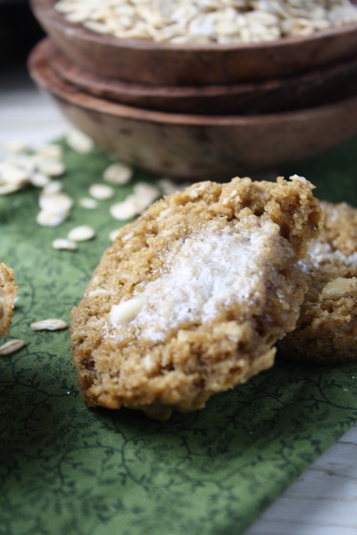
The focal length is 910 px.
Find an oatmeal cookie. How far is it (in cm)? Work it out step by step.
Position in the image: (193, 294)
Edges: (86, 401), (309, 183)
Apparent size = sqrt((309 - 86)**2 + (401 - 183)**2) = 312 px
Actual size ~ 6.5 cm
Depth = focal length * actual size / apparent size = 910 * 6.5 / 312 = 19.0 cm
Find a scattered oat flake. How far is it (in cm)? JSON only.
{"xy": [49, 325], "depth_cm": 21.9}
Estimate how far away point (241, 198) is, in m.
0.20
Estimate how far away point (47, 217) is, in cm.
26.7
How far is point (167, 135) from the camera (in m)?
0.25
